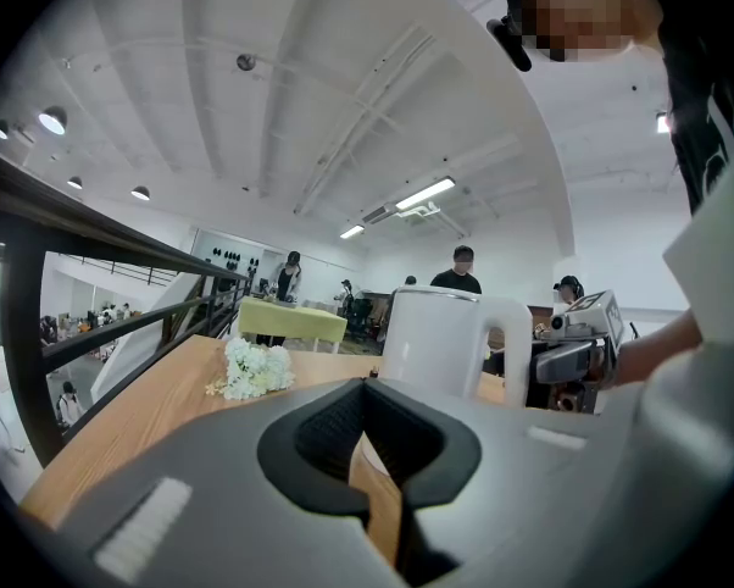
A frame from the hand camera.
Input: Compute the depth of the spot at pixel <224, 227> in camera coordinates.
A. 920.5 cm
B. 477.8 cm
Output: B
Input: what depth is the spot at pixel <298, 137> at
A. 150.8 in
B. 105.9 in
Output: B
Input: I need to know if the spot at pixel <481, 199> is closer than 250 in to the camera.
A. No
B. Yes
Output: B
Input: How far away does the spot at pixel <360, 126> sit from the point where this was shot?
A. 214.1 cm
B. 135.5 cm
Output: A
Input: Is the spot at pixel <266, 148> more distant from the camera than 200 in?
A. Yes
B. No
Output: B
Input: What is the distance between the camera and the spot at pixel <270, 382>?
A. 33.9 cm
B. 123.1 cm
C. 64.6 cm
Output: A
